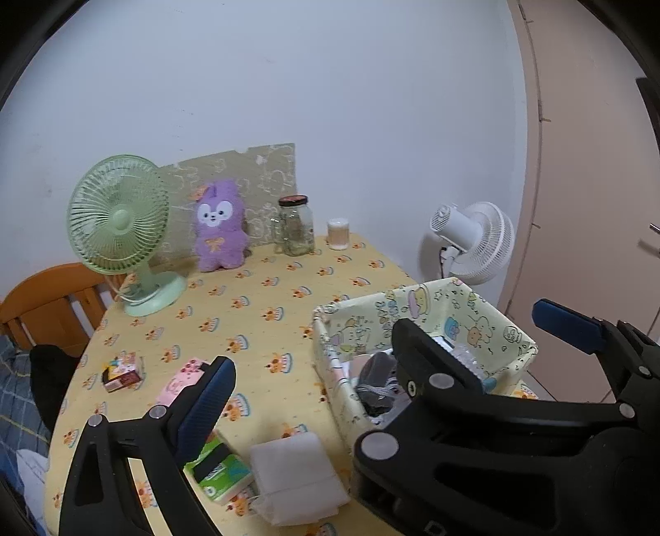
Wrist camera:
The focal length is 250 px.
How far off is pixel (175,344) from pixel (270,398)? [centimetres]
~21.1cm
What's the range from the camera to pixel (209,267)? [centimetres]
~57.9cm
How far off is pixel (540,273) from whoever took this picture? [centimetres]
~91.9cm
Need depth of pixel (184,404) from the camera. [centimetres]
~7.3cm
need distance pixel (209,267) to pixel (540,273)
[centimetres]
~134.4cm
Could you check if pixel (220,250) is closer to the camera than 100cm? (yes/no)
yes
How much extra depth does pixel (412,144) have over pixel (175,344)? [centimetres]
~33.8cm
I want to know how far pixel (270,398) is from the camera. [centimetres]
~28.5cm
